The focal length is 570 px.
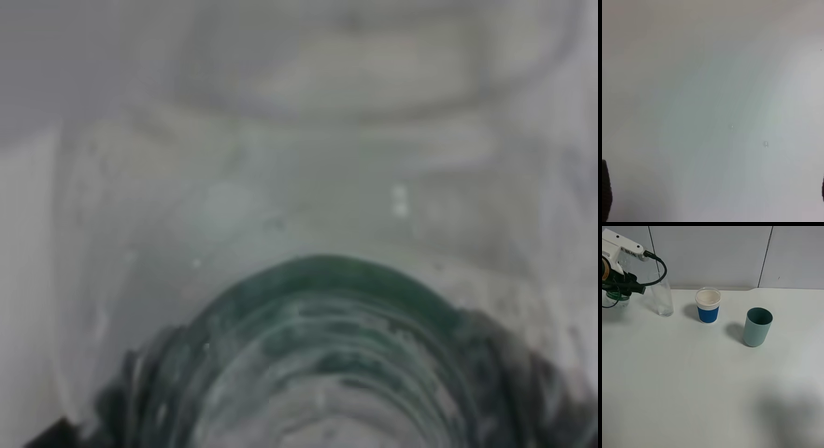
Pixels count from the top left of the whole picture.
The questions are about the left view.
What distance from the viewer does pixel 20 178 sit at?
27.4 cm

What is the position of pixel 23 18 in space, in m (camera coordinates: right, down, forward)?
(-0.142, -0.105, 0.296)

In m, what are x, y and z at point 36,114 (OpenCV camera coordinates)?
(-0.129, -0.053, 0.284)

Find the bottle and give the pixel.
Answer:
(327, 364)

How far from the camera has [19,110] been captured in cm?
28.5

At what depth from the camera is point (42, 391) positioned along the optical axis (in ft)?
0.799

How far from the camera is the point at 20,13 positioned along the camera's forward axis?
0.974 feet

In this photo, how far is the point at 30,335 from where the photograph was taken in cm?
25.2

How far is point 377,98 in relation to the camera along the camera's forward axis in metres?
0.274

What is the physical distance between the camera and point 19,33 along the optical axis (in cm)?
29.5

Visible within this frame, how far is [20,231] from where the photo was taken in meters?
0.267
